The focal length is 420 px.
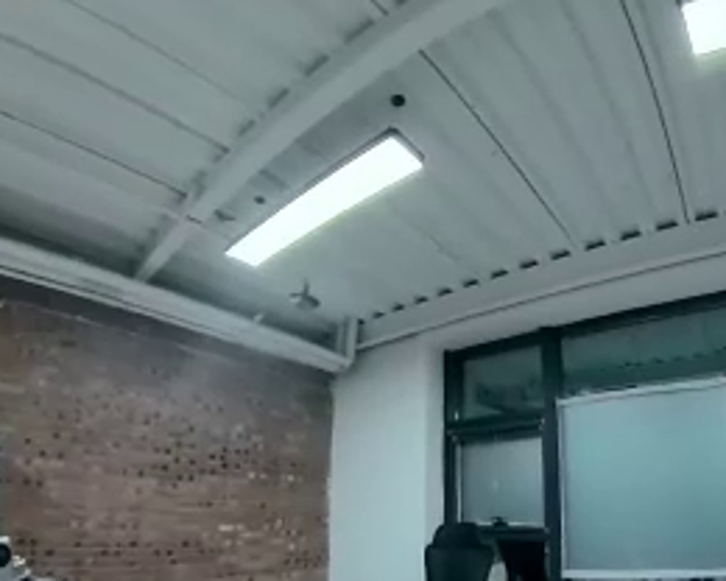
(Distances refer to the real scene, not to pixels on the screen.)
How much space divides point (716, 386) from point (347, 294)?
8.953 ft

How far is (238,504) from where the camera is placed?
2.972 m

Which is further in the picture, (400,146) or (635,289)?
(635,289)

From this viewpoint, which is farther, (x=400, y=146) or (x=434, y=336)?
(x=434, y=336)

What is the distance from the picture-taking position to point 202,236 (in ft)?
9.180

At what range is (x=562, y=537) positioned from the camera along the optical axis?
2.209m

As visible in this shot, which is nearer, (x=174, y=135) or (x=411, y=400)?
(x=174, y=135)

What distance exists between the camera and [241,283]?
3.335 metres

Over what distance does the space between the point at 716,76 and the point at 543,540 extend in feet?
9.143

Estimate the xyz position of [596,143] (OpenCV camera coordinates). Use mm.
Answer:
(1029, -743, 1822)

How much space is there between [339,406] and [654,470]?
2.738 meters

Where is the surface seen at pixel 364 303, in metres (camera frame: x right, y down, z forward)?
(0.009, 0.099, 3.540)

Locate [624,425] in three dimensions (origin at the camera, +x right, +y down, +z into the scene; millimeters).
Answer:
(1668, 808, 2270)

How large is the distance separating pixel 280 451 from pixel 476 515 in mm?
1690

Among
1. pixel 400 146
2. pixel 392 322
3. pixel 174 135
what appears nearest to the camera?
pixel 400 146

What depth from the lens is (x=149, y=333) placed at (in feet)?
9.886

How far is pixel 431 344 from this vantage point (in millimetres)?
3400

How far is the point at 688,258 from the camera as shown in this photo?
80.37 inches

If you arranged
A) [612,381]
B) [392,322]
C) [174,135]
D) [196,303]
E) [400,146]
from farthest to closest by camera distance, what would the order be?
[392,322]
[196,303]
[612,381]
[174,135]
[400,146]

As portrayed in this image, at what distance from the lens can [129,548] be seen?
7.751ft

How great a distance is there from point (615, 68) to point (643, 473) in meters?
2.230

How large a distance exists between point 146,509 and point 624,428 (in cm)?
323.7

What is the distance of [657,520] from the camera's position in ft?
6.066
